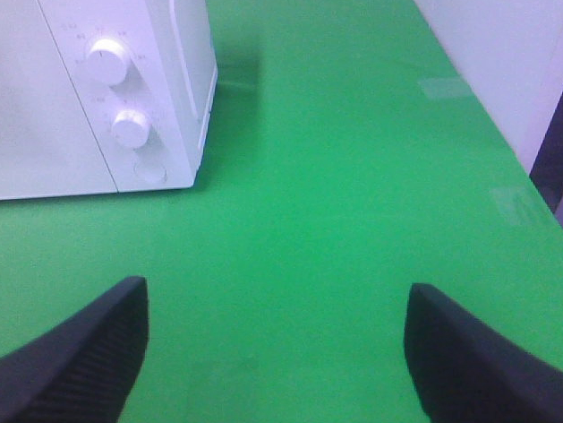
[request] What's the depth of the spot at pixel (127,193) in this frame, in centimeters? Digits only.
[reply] 55.6
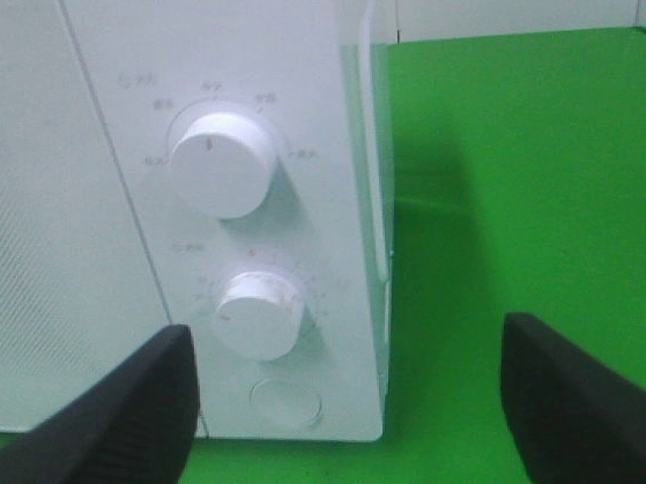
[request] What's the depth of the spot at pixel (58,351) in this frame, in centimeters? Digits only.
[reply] 29.4
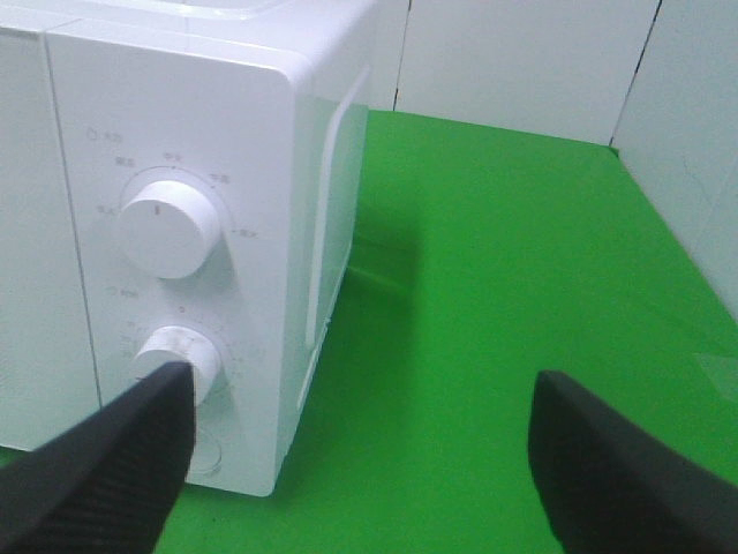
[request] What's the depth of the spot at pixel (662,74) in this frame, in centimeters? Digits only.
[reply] 75.9
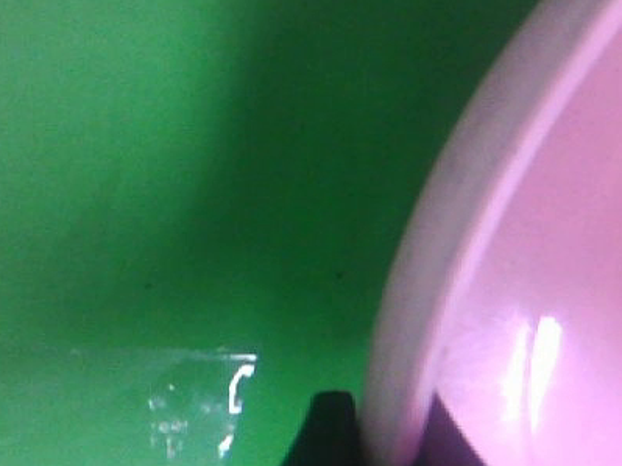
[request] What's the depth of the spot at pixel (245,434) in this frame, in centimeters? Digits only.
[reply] 15.4
